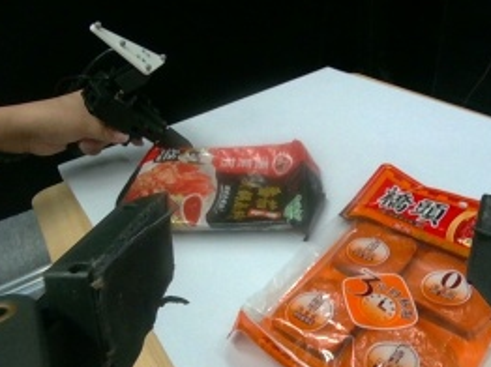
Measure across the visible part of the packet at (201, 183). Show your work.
True span ≈ 21.3 cm
Endpoints: (128, 182), (321, 187)
Span in pixels = √((321 - 128)² + (187 - 182)²) = 193 px
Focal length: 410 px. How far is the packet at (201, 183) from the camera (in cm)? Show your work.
Distance = focal length × true span / span in pixels = 410 × 21.3 / 193 = 45.2 cm
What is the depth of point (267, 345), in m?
0.28
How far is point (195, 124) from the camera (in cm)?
62.3
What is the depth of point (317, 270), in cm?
34.5
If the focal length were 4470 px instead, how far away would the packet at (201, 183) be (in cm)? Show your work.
Distance = focal length × true span / span in pixels = 4470 × 21.3 / 193 = 493.3 cm
